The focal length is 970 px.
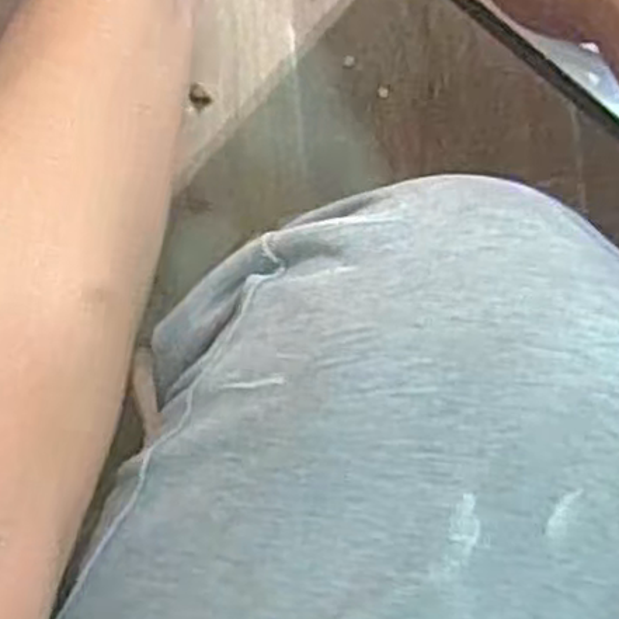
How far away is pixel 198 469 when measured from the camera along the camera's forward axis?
254 millimetres

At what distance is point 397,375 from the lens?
228 millimetres

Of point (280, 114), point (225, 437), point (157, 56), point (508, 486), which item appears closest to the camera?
point (508, 486)

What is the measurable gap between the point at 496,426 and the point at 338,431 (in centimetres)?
3.6

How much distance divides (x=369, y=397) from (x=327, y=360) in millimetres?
15

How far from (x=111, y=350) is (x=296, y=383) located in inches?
2.42

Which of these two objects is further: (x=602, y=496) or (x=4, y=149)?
(x=4, y=149)

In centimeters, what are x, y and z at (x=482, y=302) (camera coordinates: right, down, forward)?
(4.0, -0.2, 22.9)

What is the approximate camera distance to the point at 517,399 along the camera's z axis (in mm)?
222

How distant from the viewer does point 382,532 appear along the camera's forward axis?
0.227 metres

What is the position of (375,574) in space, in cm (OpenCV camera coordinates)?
(1.5, 6.1, 22.9)

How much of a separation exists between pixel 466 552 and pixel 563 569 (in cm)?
2.3

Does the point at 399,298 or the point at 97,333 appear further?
the point at 97,333

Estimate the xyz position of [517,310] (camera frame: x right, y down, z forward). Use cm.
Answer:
(4.8, 0.0, 22.8)

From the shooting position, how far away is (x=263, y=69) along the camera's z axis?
2.408 feet

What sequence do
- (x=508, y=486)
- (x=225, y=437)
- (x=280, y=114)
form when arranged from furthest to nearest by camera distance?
(x=280, y=114)
(x=225, y=437)
(x=508, y=486)

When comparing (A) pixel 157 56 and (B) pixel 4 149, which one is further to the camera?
(A) pixel 157 56

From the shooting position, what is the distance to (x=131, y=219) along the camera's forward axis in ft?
0.927

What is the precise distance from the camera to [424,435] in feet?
0.736

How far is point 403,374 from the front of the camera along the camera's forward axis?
22.7cm

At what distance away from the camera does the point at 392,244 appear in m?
0.252

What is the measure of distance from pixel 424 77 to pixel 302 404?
540 millimetres

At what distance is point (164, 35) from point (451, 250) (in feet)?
0.468
